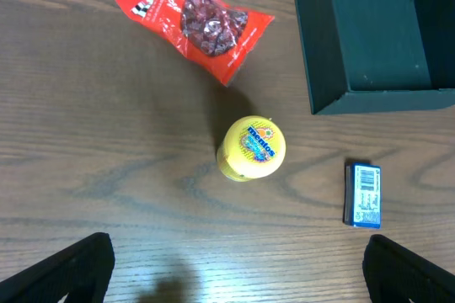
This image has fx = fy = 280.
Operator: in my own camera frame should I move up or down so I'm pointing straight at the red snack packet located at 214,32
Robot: up
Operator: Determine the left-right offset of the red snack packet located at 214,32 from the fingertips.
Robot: 26 millimeters to the left
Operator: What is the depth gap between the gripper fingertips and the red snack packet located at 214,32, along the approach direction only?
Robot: 279 millimeters
